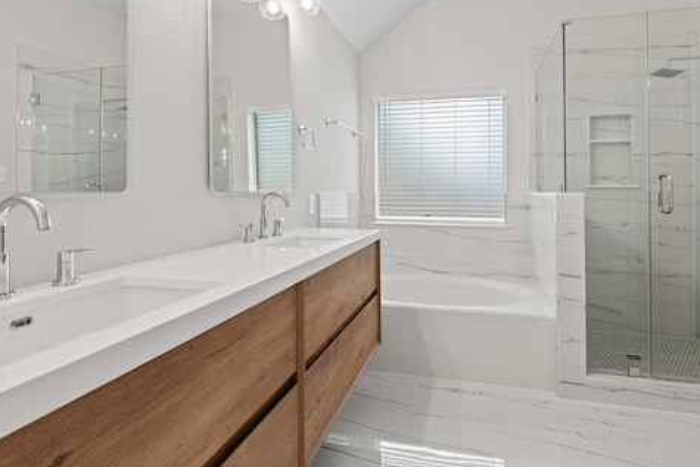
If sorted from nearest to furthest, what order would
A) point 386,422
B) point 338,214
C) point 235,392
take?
point 235,392 → point 386,422 → point 338,214

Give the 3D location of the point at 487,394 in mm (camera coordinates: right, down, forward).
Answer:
(710, 820, 2278)

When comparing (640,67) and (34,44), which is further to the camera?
(640,67)

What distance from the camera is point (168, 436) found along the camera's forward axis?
72 centimetres

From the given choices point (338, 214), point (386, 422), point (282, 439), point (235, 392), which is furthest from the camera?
point (338, 214)

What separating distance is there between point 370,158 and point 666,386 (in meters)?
2.41

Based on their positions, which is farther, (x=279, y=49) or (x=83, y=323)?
(x=279, y=49)

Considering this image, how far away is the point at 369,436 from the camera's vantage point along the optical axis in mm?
1928

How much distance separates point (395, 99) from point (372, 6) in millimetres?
733

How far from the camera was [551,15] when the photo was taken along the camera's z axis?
302 cm

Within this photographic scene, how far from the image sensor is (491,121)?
127 inches

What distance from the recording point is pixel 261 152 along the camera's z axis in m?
1.95

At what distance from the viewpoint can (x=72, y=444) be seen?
0.56 metres

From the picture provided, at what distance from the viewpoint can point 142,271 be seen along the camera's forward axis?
3.67 ft

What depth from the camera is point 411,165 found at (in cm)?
350

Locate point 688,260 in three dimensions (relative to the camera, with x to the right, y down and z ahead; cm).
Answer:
(192, 15, 239)

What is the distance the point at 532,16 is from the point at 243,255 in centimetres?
287

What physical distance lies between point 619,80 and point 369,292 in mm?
1943

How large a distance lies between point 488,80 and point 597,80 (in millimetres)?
852

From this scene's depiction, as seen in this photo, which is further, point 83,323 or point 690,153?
point 690,153

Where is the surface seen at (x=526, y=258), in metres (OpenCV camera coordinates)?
(1.29, 0.18, 3.13)

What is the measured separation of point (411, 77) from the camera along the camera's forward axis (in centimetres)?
337

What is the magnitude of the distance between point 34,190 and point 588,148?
8.56 ft
